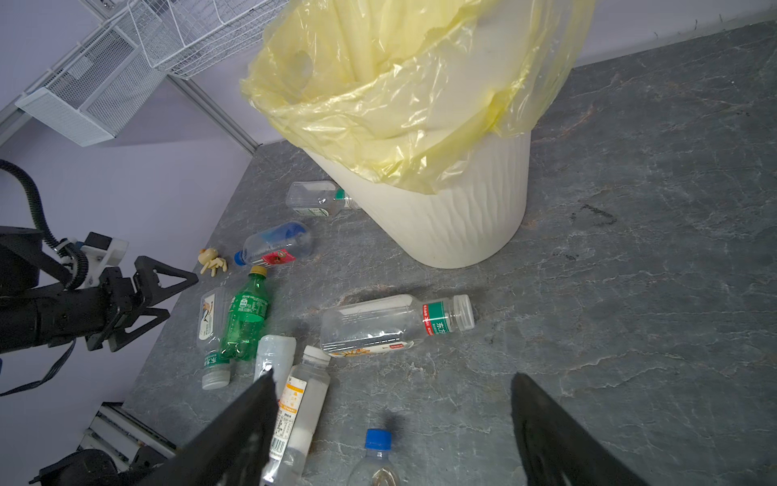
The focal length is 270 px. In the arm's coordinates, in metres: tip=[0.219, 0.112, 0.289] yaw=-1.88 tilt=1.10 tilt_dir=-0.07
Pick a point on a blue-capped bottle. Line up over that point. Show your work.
Blue-capped bottle: at (373, 471)
Going straight down, the gripper lands at: (493, 411)
Gap right in the picture ≈ -0.146 m
Gap up in the picture ≈ -0.053 m
Picture right, in the arm's axes = (cos(yaw), sin(yaw)) = (cos(-1.88), sin(-1.88)) = (-0.304, -0.953)
Picture up, in the arm's axes = (-sin(yaw), cos(yaw)) = (0.953, -0.304)
Move = gap right × picture right + gap up × picture up = -0.146 × (-0.304, -0.953) + (-0.053) × (0.953, -0.304) = (-0.006, 0.155) m
Target = tip + move = (0.219, 0.112) + (-0.006, 0.155) = (0.213, 0.267) m
Distance to move = √((-0.006)² + 0.155²) = 0.155 m
Lined up before moving (within 0.02 m)? 0.155 ≥ 0.02, so no
